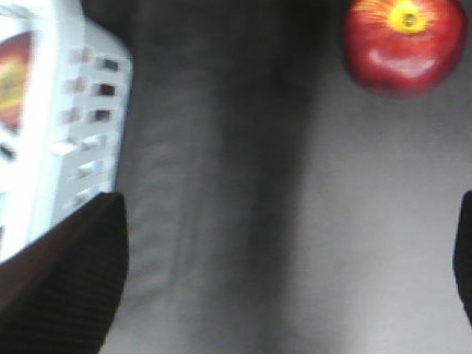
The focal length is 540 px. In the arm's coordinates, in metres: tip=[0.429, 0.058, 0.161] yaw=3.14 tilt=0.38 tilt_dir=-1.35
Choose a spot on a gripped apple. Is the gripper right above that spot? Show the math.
Gripped apple: at (405, 26)
Where the gripper would land: (319, 142)
Gap right in the image ≈ 0.050 m
Gap up in the image ≈ 0.074 m
Image right, in the arm's axes = (cos(yaw), sin(yaw)) = (cos(3.14), sin(3.14)) = (-1.000, 0.002)
Image up, in the arm's axes = (-sin(yaw), cos(yaw)) = (-0.002, -1.000)
Move = gap right × image right + gap up × image up = 0.050 × (-1.000, 0.002) + 0.074 × (-0.002, -1.000) = (-0.050, -0.074) m
Goal = tip + move = (0.429, 0.058) + (-0.050, -0.074) = (0.379, -0.016) m
Length of the move = √((-0.050)² + (-0.074)²) = 0.089 m
Lined up (within 0.02 m)? 0.089 ≥ 0.02, so no
